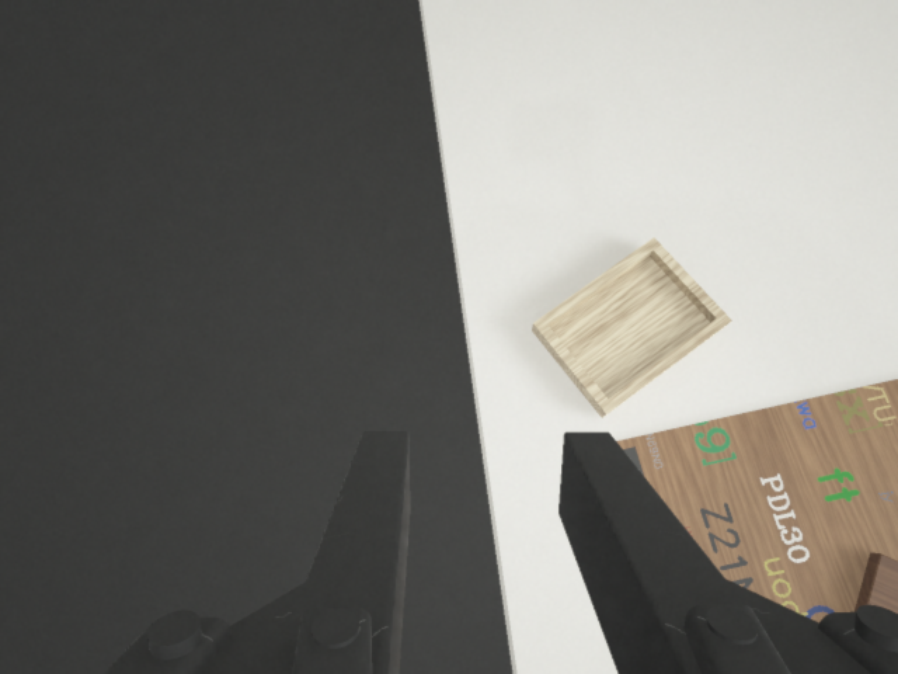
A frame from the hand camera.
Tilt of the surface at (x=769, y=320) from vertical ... 90°
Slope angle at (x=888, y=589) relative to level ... 0°
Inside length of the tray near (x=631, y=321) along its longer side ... 3 inches
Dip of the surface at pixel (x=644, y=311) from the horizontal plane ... 0°
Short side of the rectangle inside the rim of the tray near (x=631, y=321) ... 2 inches
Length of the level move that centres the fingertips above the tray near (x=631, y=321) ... 5 inches
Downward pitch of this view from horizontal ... 72°
